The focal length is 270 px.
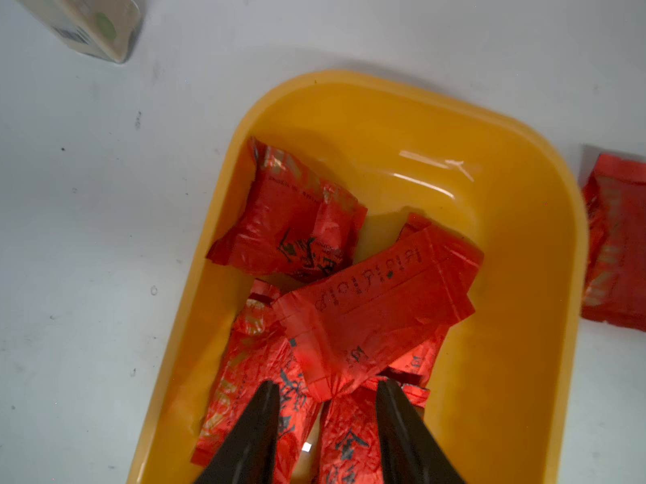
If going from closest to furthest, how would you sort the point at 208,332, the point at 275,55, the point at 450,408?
the point at 208,332, the point at 450,408, the point at 275,55

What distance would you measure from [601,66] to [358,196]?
20.7 cm

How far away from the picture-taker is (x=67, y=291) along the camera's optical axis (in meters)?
0.179

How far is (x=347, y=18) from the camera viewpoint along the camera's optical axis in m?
0.196

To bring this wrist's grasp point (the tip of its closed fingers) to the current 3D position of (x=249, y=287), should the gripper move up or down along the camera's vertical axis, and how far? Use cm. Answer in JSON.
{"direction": "up", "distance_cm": 2.5}

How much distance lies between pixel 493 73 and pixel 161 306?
0.276 m

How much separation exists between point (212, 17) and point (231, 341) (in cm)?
21.1

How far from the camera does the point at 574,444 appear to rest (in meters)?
0.171

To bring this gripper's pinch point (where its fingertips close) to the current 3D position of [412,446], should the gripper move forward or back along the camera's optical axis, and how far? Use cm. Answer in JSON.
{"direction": "back", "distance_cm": 3.1}

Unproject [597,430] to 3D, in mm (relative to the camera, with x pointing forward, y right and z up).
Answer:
(172, 177, -113)

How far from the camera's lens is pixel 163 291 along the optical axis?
0.178 meters

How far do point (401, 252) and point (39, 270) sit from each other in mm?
229

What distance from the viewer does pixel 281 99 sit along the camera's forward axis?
122 mm

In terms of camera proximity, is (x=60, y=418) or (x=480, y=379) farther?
(x=60, y=418)

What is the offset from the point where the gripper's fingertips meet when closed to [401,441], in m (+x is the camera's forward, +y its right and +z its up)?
(-0.026, 0.017, 0.001)

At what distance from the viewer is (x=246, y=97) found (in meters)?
0.190

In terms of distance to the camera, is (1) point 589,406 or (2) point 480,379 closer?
(2) point 480,379

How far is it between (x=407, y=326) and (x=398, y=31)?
0.639 feet

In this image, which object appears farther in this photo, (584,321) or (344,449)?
(584,321)

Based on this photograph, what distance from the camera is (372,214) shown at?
0.180 metres

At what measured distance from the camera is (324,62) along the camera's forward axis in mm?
193

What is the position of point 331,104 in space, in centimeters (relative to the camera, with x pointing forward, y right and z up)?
(13.6, 0.4, 6.5)

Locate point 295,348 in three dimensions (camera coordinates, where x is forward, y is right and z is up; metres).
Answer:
(0.137, -0.014, -0.050)

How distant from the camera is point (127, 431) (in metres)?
0.171

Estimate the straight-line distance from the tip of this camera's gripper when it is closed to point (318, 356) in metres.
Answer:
0.041

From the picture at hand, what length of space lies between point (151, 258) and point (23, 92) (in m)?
0.143

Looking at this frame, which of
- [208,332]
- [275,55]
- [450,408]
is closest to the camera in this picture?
[208,332]
